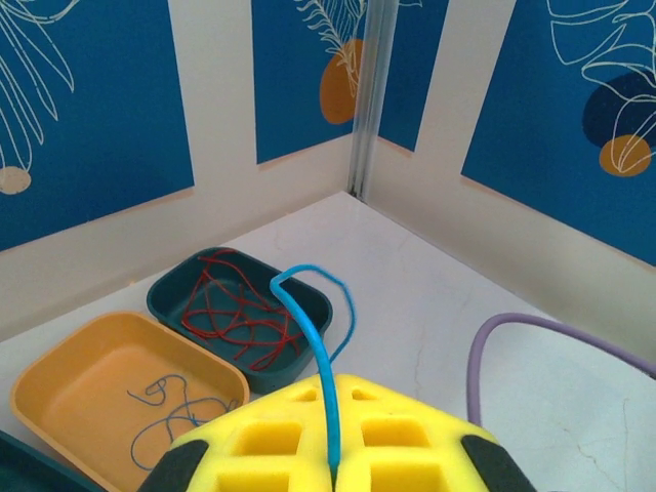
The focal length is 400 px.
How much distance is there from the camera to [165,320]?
0.52 m

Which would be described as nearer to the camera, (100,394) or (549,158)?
(100,394)

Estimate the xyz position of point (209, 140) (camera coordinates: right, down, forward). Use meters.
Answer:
(-0.189, -0.166, 0.640)

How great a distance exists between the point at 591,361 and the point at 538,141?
349mm

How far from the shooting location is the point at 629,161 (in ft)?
1.85

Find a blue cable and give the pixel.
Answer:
(313, 328)

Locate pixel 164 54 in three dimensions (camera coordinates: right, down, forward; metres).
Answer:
(-0.216, -0.251, 0.526)

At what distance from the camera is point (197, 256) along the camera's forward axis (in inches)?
24.43

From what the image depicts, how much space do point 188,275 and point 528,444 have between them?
1.707ft

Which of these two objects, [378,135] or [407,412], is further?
[378,135]

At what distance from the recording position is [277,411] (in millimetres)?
73

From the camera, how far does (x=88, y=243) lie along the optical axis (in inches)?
22.94

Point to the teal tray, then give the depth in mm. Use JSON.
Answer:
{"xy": [164, 297], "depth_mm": 583}

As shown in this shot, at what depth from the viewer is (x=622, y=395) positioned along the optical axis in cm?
56.0

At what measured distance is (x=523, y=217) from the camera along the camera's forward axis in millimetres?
710

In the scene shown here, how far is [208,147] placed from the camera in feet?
2.11

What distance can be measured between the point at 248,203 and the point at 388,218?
29.5 centimetres

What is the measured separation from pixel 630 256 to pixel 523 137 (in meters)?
0.25

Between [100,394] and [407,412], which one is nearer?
[407,412]
